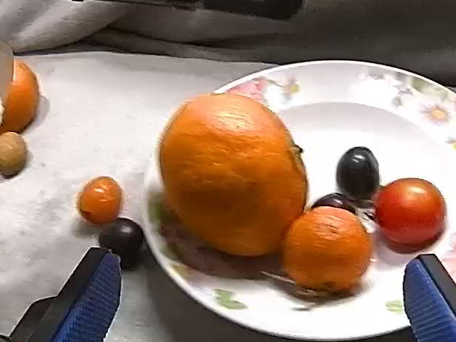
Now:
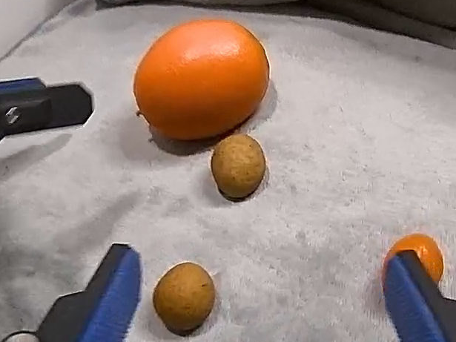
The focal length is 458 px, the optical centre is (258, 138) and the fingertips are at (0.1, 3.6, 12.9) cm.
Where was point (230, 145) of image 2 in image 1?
[1, 139]
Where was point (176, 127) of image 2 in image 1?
out of view
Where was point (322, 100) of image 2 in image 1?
[77, 107]
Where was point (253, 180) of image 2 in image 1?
[17, 161]
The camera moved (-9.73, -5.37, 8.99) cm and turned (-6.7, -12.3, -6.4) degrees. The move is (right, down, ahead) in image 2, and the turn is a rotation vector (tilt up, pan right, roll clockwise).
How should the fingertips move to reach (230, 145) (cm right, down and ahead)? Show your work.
Same point in image 1: (1, 139)
Lens distortion: too large to triangulate
Depth by eye ~ 21.8 cm
Right of the camera = (x - centre x) * depth / focal length = (230 - 258) * 21.8 / 458 = -1.3 cm
Down from the camera = (y - centre y) * depth / focal length = (145 - 138) * 21.8 / 458 = 0.3 cm
From the fingertips = (right, down, depth) - fingertips = (-1.3, 0.3, 21.8) - (0.1, 3.6, 12.9) = (-1.4, -3.3, 8.9) cm
If I closed now, would that point be between the fingertips? no
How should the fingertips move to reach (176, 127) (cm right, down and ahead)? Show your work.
Same point in image 1: out of view, so can't triangulate
Depth by eye ~ 23.9 cm
Right of the camera = (x - centre x) * depth / focal length = (176 - 258) * 23.9 / 458 = -4.3 cm
Down from the camera = (y - centre y) * depth / focal length = (127 - 138) * 23.9 / 458 = -0.6 cm
From the fingertips = (right, down, depth) - fingertips = (-4.3, -0.6, 23.9) - (0.1, 3.6, 12.9) = (-4.4, -4.2, 11.0) cm
If I closed now, would that point be between the fingertips? no
